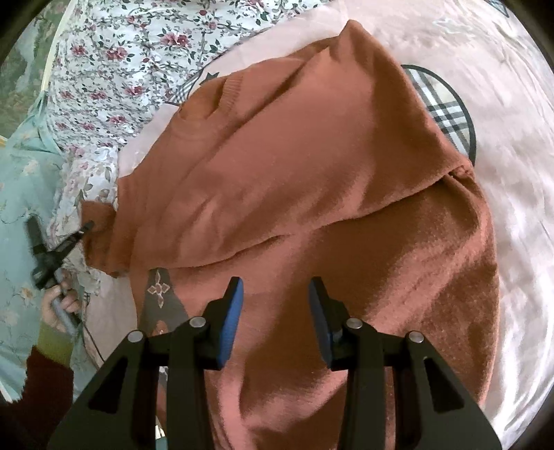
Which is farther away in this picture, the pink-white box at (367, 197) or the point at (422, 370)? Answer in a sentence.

I can't find the pink-white box in this picture.

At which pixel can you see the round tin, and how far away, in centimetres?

This photo doesn't show any round tin.

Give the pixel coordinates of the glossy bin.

No glossy bin in view, so I can't say.

